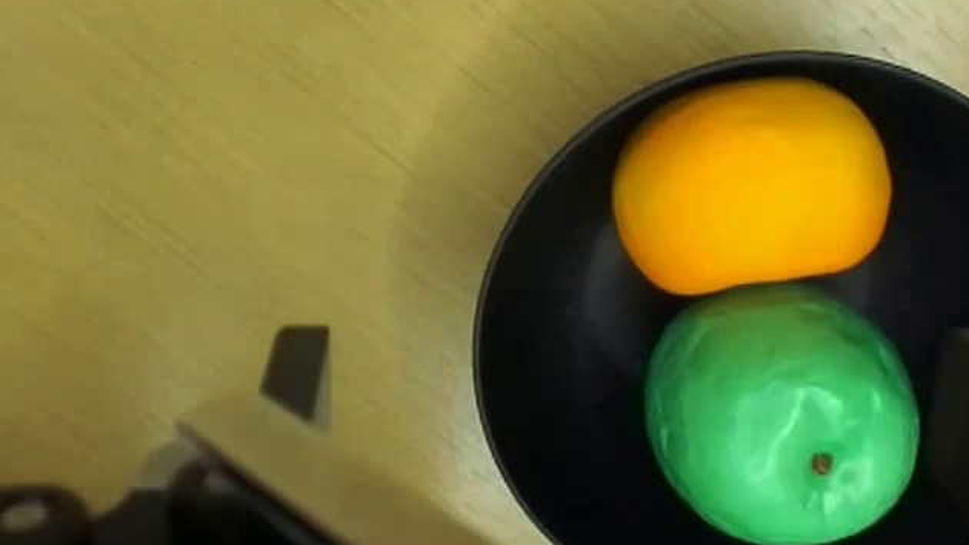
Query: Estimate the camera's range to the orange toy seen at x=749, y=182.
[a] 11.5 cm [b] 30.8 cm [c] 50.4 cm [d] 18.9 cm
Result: [b] 30.8 cm
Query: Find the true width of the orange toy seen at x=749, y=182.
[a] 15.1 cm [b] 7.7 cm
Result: [b] 7.7 cm
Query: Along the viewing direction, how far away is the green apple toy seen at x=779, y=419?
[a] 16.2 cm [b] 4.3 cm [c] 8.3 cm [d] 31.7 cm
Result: [d] 31.7 cm
